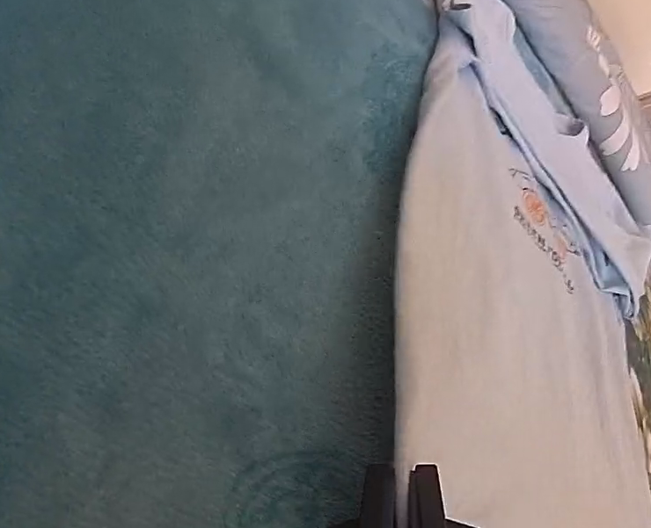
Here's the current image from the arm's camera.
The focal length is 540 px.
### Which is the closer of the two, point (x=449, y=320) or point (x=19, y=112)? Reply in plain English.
Between point (x=449, y=320) and point (x=19, y=112), the one more in the foreground is point (x=19, y=112).

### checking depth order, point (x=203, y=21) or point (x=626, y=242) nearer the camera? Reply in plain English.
Between point (x=626, y=242) and point (x=203, y=21), the nearer to the camera turns out to be point (x=203, y=21).

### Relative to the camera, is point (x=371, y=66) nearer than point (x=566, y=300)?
yes

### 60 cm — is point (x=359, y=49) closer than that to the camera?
yes

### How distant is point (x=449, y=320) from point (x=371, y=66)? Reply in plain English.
Between point (x=371, y=66) and point (x=449, y=320), the distance is 12.8 cm.

